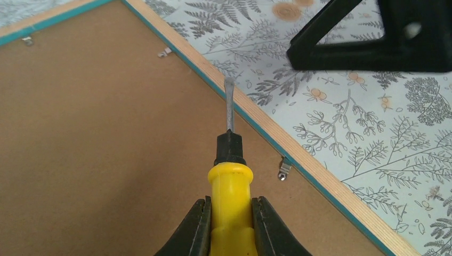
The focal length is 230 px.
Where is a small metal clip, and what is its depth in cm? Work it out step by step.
Pixel: (286, 165)
Edges: (281, 180), (288, 159)
Size in pixels = √((288 - 281)² + (180 - 159)²) = 22 px
Physical size ≈ 2.0 cm
Distance from the camera = focal length × physical size / size in pixels = 230 × 2.0 / 22 = 20.9 cm
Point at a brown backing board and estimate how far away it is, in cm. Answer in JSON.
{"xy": [113, 120], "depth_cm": 21.1}
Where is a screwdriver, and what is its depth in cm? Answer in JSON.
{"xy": [229, 176], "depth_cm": 9.2}
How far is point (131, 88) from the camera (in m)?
0.229
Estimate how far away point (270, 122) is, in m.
0.212
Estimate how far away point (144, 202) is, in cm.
18.0
